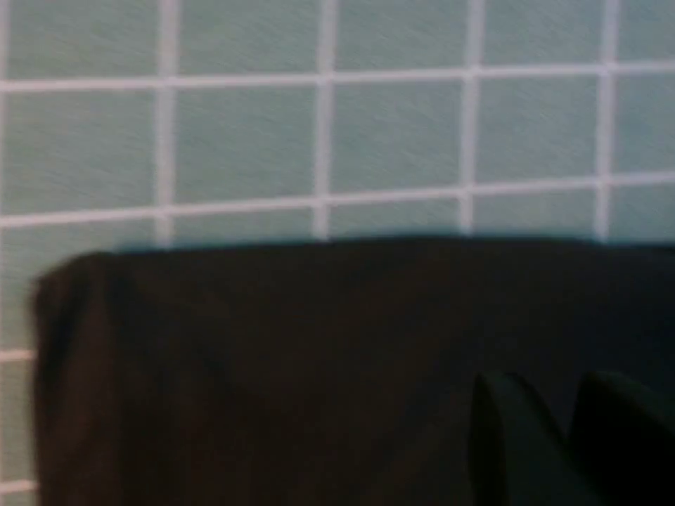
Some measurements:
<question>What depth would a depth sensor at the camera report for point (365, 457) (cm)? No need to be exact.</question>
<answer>20 cm</answer>
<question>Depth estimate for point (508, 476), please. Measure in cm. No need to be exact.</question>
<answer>8 cm</answer>
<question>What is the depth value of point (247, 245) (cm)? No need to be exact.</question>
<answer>19 cm</answer>
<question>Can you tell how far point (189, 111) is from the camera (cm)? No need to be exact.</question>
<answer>19 cm</answer>
